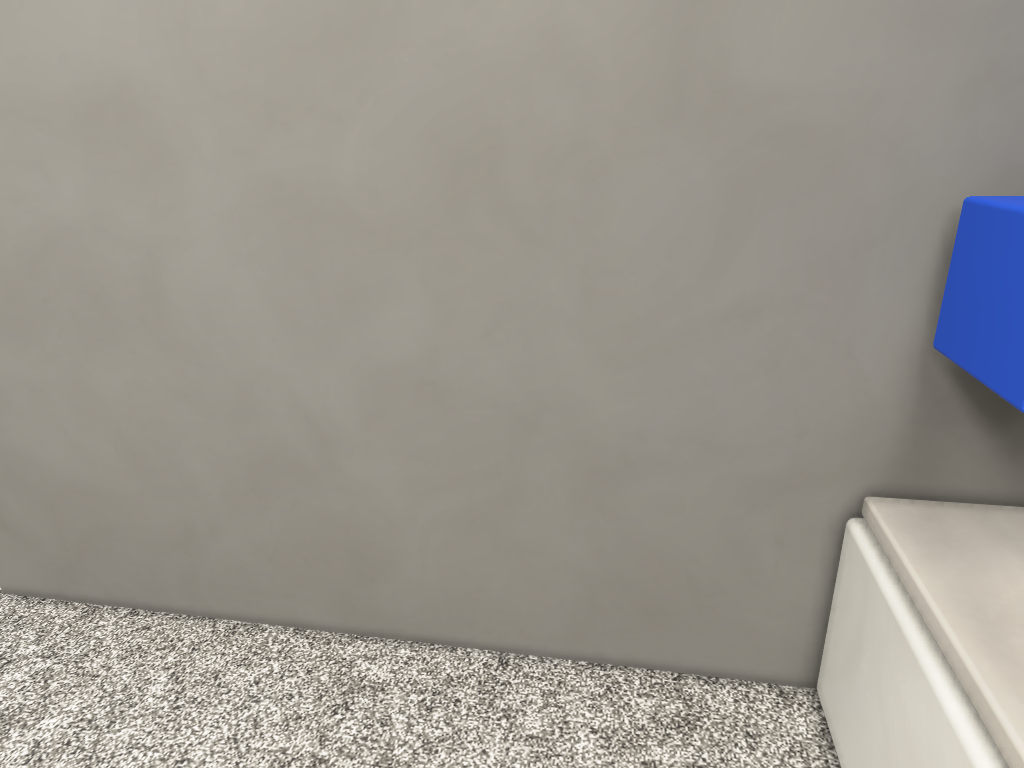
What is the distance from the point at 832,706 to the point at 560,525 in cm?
72.4

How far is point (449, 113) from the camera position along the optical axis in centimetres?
131.2

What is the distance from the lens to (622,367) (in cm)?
143.1

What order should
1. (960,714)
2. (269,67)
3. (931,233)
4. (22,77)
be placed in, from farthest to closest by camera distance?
(22,77), (269,67), (931,233), (960,714)

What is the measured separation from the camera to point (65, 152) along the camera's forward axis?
149.1 centimetres

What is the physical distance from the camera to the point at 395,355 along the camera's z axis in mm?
1519

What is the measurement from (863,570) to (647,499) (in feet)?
1.495

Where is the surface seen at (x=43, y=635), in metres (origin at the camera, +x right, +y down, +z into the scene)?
(-1.328, 0.713, 1.869)

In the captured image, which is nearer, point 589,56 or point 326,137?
point 589,56

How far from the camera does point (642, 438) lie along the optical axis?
1480 millimetres

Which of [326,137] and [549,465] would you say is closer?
[326,137]

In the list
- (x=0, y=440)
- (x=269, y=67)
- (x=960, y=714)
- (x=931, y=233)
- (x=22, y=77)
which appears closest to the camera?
(x=960, y=714)

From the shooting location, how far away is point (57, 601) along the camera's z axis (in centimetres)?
200.7

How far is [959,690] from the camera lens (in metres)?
0.991

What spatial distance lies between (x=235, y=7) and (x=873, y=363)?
4.809 ft

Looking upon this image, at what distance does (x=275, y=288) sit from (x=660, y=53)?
3.128ft

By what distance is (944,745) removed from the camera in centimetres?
97.2

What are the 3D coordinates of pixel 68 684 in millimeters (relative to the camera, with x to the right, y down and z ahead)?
(-1141, 773, 1696)

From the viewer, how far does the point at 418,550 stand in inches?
67.02

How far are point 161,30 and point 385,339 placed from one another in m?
0.776

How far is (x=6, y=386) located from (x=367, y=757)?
134.9cm

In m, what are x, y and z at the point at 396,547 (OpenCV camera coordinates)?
(-0.300, 0.425, 1.712)

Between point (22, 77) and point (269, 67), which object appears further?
point (22, 77)
